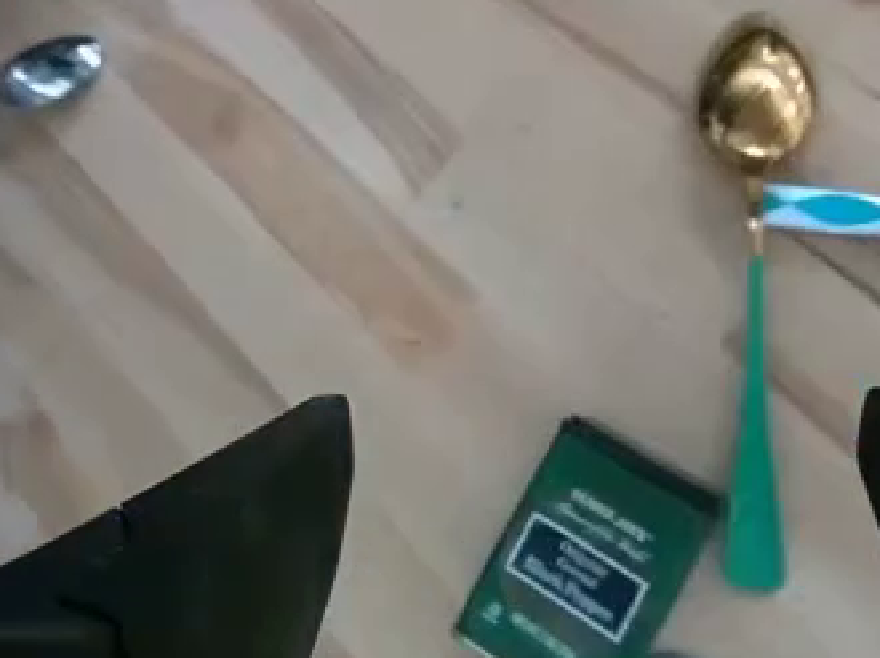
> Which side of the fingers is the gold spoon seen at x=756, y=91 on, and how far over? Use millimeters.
right by 63 mm
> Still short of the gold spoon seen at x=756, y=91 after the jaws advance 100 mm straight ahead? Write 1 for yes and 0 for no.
1
